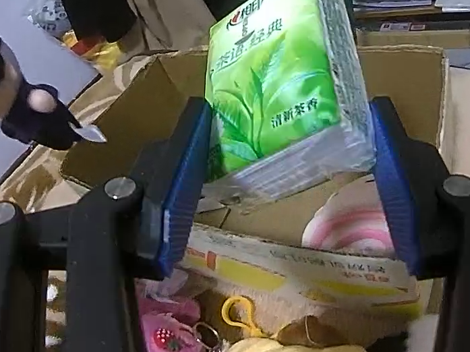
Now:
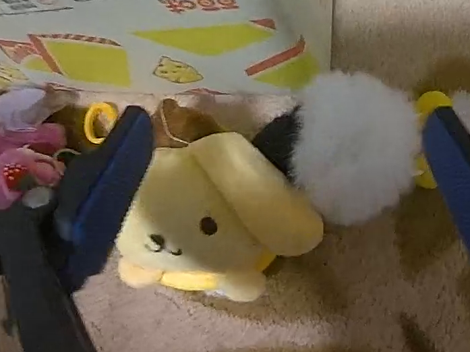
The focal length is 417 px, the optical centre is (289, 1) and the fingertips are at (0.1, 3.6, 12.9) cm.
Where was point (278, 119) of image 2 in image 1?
[388, 338]
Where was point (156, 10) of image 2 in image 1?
[332, 274]
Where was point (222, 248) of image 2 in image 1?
out of view
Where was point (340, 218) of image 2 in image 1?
out of view
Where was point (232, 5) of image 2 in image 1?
[386, 280]
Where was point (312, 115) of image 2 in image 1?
[416, 344]
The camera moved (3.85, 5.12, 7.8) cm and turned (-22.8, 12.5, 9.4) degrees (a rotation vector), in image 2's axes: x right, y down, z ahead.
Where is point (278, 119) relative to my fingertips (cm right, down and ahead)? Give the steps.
Same point in image 1: (388, 338)
Lens distortion: too large to triangulate
Estimated depth ≈ 16.4 cm
Right of the camera ≈ -0.5 cm
Down from the camera ≈ 4.8 cm
Offset = (right, down, depth) − fingertips = (-0.5, 4.8, 16.4) − (0.1, 3.6, 12.9) = (-0.6, 1.2, 3.5) cm
Is that point where the fingertips would close? no
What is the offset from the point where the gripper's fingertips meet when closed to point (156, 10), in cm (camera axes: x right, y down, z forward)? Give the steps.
Same point in image 1: (332, 274)
Lens distortion: too large to triangulate
Estimated depth ≈ 13.4 cm
Right of the camera = (x − centre x) × depth / focal length = (156 − 289) × 13.4 / 417 = -4.3 cm
Down from the camera = (y − centre y) × depth / focal length = (10 − 1) × 13.4 / 417 = 0.3 cm
Offset = (right, down, depth) − fingertips = (-4.3, 0.3, 13.4) − (0.1, 3.6, 12.9) = (-4.4, -3.3, 0.5) cm
Is that point where the fingertips would close? no
